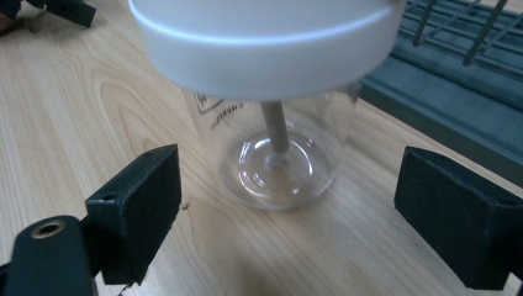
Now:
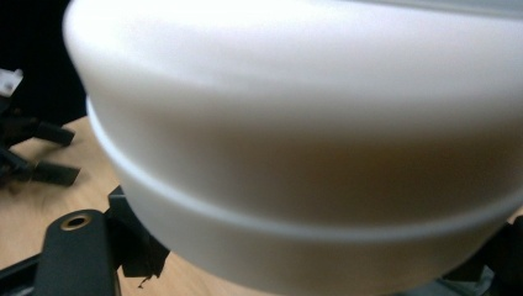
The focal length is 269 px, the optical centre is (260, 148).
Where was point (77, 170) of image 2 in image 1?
[92, 10]
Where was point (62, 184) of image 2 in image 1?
[79, 23]
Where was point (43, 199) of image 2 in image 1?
[62, 36]
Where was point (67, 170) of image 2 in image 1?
[82, 5]
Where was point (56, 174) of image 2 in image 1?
[70, 6]
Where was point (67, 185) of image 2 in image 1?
[84, 27]
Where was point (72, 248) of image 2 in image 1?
on the gripper
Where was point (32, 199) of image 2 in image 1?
[51, 36]
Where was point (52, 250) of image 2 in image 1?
on the gripper
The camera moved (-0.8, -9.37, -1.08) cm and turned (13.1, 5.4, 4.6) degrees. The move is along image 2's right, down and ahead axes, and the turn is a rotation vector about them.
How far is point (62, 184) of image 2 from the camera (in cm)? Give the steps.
In image 1: (79, 23)
Lens distortion: small
With the camera's turn undone = (79, 23) rotated by (-13.1, -5.4, -4.6) degrees = (47, 101)
Shift in y = 101 - 184 = -83 px
Pixels from centre = 101 - 148 = -47 px
Depth = (focal length * move down - pixels from centre * move ahead) / shift = (269 * (-9.37) - (-47) * (-1.08)) / (-83) = (-2520.53 - 50.76) / (-83) = -2571.29 / (-83) = 31.0 cm
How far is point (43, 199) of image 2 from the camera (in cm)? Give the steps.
In image 1: (62, 36)
Lens distortion: small
With the camera's turn undone = (62, 36) rotated by (-13.1, -5.4, -4.6) degrees = (28, 114)
Shift in y = 114 - 199 = -85 px
Pixels from centre = 114 - 148 = -34 px
Depth = (focal length * move down - pixels from centre * move ahead) / shift = (269 * (-9.37) - (-34) * (-1.08)) / (-85) = (-2520.53 - 36.72) / (-85) = -2557.25 / (-85) = 30.1 cm
